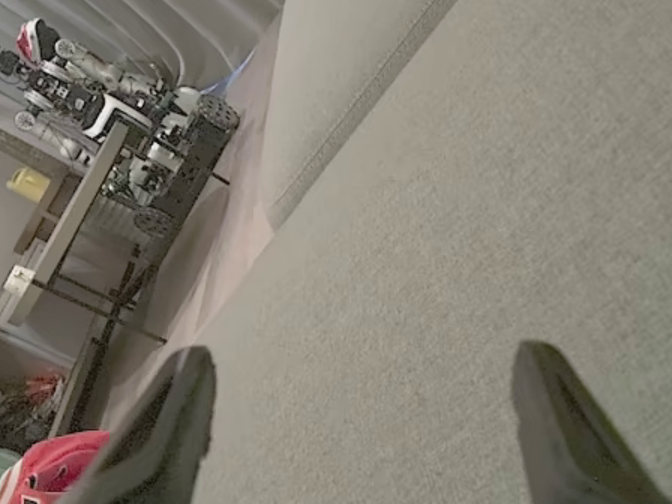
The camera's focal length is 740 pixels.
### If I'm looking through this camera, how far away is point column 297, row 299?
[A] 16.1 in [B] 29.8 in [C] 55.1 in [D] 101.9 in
[A] 16.1 in

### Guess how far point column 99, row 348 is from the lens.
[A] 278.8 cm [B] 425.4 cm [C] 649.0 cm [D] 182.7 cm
[A] 278.8 cm

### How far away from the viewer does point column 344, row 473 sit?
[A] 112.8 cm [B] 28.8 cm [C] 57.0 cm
[B] 28.8 cm

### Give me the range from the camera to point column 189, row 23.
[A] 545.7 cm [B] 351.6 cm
[B] 351.6 cm

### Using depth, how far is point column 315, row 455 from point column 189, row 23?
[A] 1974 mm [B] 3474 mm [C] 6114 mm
[B] 3474 mm

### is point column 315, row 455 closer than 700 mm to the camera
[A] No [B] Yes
[B] Yes

